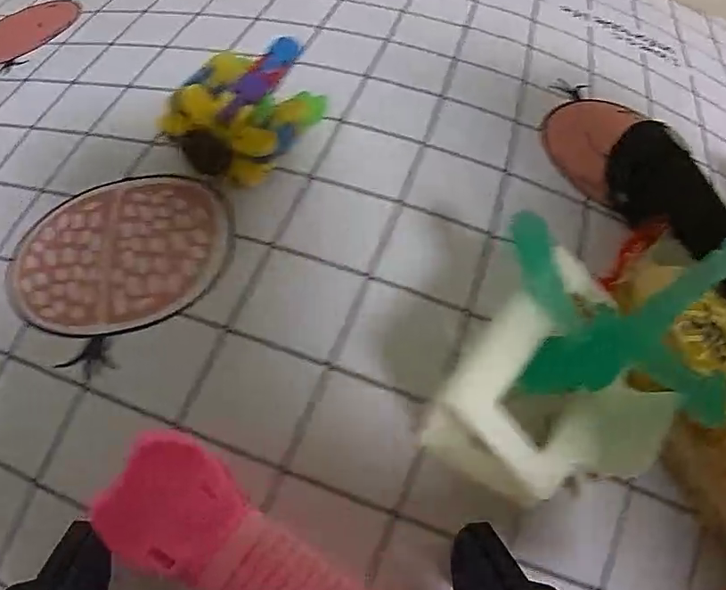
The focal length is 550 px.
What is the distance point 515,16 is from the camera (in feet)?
0.770

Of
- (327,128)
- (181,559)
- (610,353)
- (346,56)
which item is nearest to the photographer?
(181,559)

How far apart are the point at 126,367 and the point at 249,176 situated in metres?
0.065

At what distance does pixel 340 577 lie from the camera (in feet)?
0.293

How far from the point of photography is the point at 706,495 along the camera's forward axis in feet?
0.374

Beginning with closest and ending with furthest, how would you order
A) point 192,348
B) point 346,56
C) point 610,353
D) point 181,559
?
point 181,559 < point 610,353 < point 192,348 < point 346,56

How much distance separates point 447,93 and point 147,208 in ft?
0.381

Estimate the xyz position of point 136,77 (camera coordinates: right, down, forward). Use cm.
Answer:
(-8.6, -9.1, 19.6)

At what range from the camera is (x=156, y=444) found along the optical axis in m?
0.091

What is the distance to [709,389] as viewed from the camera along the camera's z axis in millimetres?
101

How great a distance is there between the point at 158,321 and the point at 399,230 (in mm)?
74

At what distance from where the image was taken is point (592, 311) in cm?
11.2

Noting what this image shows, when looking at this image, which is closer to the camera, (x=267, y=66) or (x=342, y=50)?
(x=267, y=66)

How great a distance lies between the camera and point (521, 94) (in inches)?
7.92

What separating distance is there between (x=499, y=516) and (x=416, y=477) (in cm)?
2.3

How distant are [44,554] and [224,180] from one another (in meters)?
0.122

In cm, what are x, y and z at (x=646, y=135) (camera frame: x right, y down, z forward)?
(9.3, -5.5, 15.7)

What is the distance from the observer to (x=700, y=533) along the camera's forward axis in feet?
0.398

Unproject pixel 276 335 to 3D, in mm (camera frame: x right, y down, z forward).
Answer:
(-22, 10, 141)

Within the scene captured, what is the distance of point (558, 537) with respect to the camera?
0.391ft

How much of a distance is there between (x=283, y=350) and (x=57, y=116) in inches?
5.46

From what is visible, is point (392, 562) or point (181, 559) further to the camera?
point (392, 562)

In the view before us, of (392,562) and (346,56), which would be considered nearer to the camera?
(392,562)
